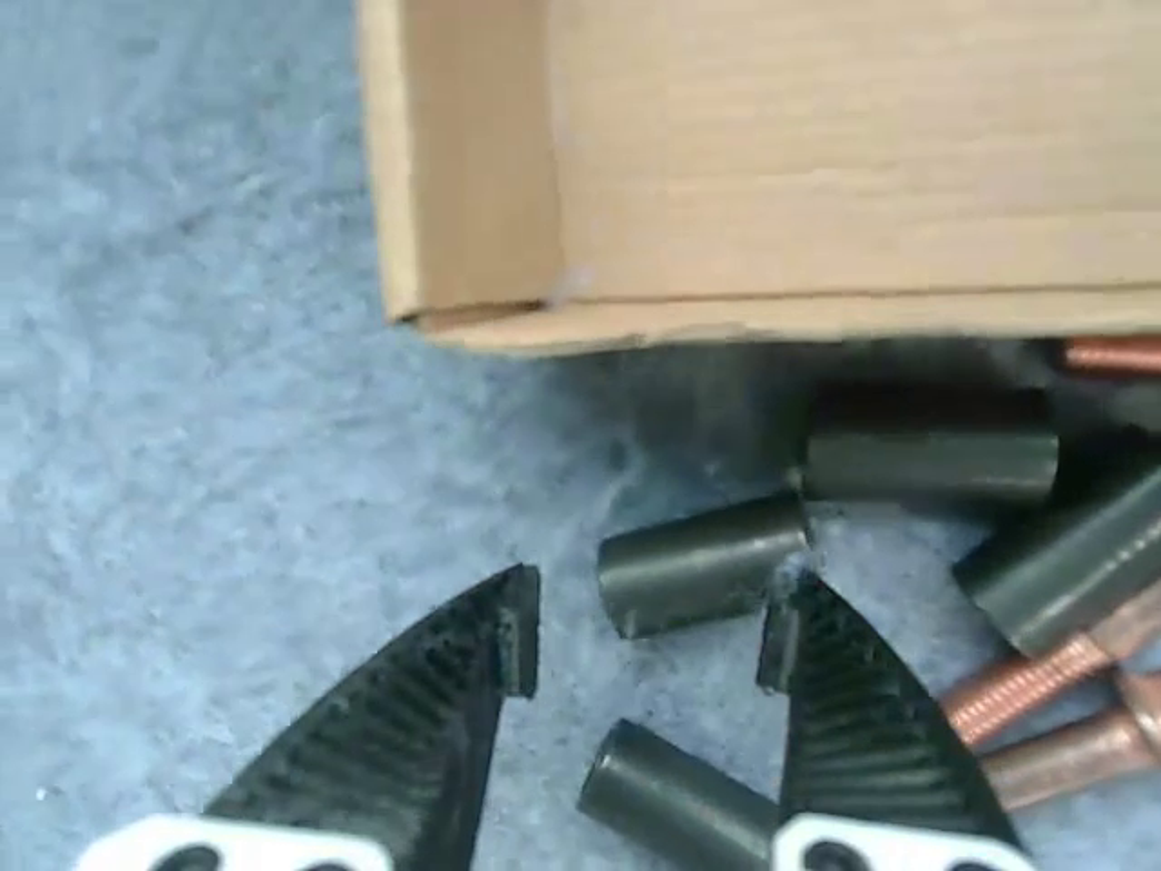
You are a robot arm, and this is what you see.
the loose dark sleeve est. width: 17 millimetres
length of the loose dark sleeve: 34 millimetres
